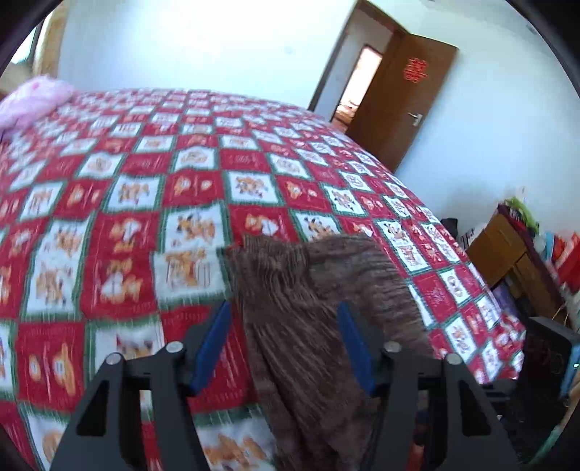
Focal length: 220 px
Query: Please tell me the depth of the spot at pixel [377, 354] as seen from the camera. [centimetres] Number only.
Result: 7.1
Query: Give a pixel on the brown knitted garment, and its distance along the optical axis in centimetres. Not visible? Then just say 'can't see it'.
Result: [319, 304], 21.0 cm
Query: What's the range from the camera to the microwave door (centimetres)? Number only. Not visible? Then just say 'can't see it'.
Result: can't see it
